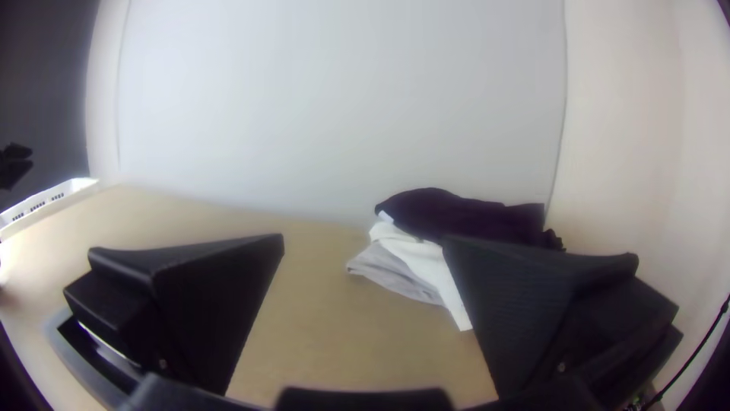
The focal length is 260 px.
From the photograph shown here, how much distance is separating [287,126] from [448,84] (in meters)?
0.465

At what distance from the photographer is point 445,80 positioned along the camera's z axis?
0.647 meters

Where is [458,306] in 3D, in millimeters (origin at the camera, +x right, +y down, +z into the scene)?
(115, 165, 282)

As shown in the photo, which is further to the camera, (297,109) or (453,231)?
(297,109)

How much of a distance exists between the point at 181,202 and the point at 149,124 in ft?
1.690

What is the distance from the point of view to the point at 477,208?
1.292ft

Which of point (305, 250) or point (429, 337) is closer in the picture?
point (429, 337)

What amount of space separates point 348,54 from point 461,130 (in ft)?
1.221

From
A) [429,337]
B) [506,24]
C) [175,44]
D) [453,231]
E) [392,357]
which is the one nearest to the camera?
[392,357]

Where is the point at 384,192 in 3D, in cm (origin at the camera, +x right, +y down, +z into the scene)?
(5.3, 5.1, 74.2)

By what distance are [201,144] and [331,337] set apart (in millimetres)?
791

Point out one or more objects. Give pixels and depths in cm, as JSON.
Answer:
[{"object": "black cloth", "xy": [464, 213], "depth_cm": 39.2}]

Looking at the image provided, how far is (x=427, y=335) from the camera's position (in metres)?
0.274

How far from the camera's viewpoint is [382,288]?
0.368 metres

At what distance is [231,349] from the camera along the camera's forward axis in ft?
0.205

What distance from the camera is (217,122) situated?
0.746 m

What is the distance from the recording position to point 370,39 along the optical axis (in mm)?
641

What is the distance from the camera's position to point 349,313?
31.2cm
